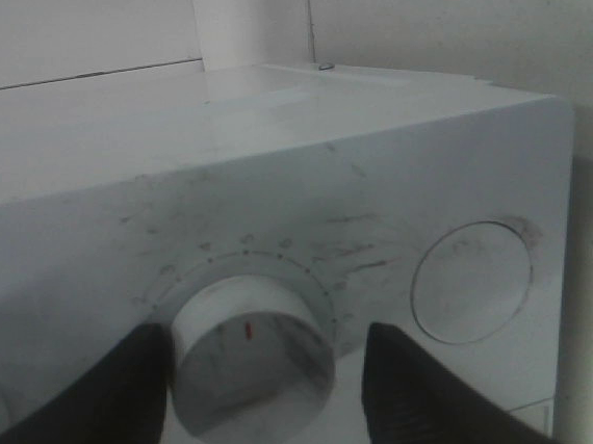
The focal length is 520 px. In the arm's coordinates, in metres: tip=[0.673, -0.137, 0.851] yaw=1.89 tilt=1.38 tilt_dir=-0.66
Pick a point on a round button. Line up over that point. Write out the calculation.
Round button: pixel (470, 280)
Going straight down, the gripper lands at: (260, 363)
Offset right in the image: about -0.011 m, after correcting for the viewing angle (in raw pixels, the point is right of the landing spot)
Offset up in the image: about -0.003 m
Image right, in the arm's axes = (cos(yaw), sin(yaw)) = (cos(1.89), sin(1.89)) = (-0.314, 0.949)
Image up, in the arm's axes = (-sin(yaw), cos(yaw)) = (-0.949, -0.314)
Move = offset right * image right + offset up * image up = -0.011 * (-0.314, 0.949) + (-0.003) * (-0.949, -0.314) = (0.006, -0.009) m
New position = tip + move = (0.673, -0.137) + (0.006, -0.009) = (0.679, -0.146) m
Length of the move = sqrt(0.006^2 + (-0.009)^2) = 0.011 m
Lined up to begin with (within 0.02 m)? 0.011 < 0.02, so yes
